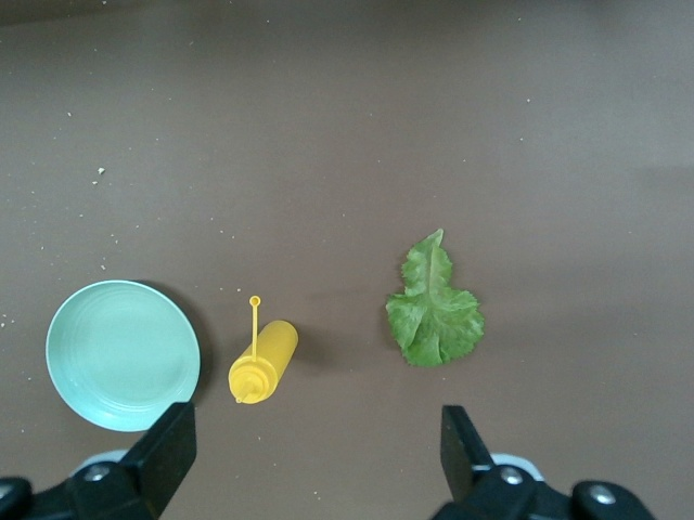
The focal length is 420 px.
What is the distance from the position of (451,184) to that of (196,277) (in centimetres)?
34.1

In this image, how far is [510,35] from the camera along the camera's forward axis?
0.492 meters

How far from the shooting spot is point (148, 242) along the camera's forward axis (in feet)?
1.746

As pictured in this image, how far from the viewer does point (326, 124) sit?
20.03 inches

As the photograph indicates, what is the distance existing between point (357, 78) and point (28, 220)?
0.454 metres

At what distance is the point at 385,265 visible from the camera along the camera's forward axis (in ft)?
1.730

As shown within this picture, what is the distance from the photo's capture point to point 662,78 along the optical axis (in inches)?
19.38

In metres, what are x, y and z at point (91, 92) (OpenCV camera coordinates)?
(-0.319, -0.209, 0.513)

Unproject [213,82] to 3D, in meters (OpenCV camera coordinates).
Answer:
(-0.166, -0.218, 0.507)

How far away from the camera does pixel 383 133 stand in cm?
50.8

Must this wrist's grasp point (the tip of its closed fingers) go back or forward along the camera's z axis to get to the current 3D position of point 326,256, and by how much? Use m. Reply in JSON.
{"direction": "forward", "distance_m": 0.364}

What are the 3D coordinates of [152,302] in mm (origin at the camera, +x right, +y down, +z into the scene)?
(-250, 52, 530)

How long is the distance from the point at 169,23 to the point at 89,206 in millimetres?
247

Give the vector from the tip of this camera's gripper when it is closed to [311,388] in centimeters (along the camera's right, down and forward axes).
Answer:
(-3.9, 10.6, 38.5)

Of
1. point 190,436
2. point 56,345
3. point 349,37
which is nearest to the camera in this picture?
point 190,436

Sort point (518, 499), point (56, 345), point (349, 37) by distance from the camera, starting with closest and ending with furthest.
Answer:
point (518, 499), point (349, 37), point (56, 345)

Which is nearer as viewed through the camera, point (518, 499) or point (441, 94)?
point (518, 499)

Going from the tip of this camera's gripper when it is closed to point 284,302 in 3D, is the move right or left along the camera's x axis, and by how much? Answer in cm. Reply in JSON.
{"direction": "left", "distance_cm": 7.2}

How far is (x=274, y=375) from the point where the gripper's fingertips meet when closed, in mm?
252

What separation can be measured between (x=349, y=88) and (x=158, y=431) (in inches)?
18.17

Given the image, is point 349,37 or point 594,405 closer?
point 349,37

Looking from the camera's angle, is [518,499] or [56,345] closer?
[518,499]

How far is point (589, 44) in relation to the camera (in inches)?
19.30

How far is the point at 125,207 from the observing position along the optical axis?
1.732ft

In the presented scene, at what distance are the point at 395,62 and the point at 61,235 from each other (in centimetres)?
47.3

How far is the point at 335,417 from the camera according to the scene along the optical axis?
21.76 inches

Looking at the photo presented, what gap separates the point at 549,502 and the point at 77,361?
603mm
